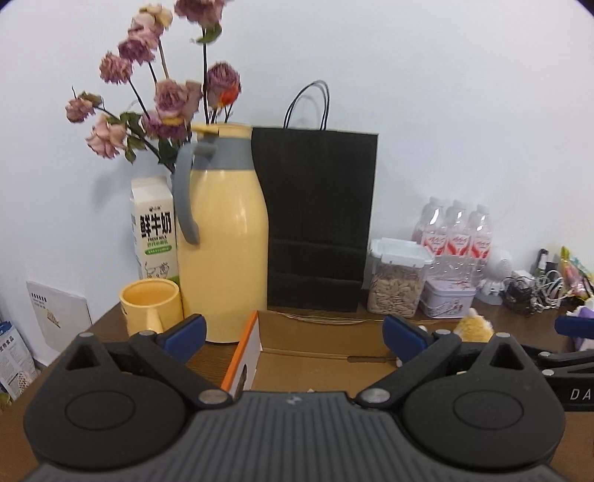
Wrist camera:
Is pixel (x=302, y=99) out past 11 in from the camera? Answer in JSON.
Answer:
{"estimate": true}
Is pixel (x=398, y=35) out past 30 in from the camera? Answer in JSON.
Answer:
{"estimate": false}
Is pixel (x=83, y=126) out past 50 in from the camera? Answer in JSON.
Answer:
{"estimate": false}
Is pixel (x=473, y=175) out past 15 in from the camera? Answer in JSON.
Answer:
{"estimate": true}
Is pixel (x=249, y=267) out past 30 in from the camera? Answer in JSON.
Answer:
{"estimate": false}
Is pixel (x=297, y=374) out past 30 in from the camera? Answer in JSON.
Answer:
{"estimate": false}
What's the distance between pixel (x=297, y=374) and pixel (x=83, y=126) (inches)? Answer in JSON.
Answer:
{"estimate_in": 32.6}
